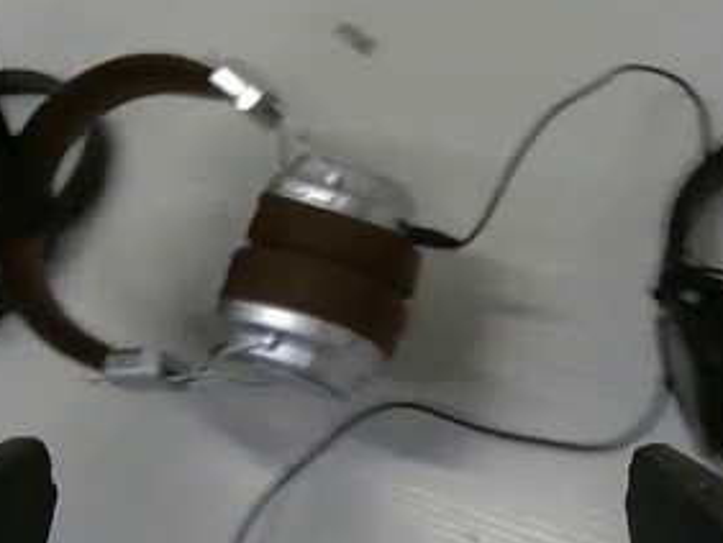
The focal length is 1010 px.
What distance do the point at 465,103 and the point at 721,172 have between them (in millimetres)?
145

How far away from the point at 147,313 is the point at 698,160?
0.298 m

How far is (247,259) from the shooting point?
400 millimetres

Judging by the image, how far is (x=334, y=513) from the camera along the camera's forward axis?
1.534 feet

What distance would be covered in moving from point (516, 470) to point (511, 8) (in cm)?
25.0

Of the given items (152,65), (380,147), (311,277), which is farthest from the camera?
(380,147)

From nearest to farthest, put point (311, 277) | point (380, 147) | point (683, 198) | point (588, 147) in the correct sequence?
point (311, 277) → point (683, 198) → point (588, 147) → point (380, 147)

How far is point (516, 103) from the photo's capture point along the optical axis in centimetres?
52.1

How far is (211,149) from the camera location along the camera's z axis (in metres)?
0.586

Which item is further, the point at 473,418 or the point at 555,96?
the point at 555,96

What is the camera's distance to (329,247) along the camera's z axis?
0.393 m

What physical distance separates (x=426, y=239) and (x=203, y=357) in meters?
0.137

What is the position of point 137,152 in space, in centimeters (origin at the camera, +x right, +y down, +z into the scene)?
(-13.4, -7.0, 60.7)

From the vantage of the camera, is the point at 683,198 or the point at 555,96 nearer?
the point at 683,198

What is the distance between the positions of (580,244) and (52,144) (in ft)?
0.835

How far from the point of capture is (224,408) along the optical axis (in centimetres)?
51.4

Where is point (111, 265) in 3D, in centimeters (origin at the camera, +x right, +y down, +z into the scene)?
(-14.3, -0.3, 58.0)

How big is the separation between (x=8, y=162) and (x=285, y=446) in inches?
7.25

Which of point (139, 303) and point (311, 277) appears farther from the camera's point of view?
point (139, 303)

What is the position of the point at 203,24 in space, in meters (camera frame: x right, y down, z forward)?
(-0.097, -0.151, 0.628)

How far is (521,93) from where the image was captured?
52.2 cm

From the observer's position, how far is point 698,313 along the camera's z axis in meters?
0.384

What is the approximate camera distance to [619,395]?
440 millimetres
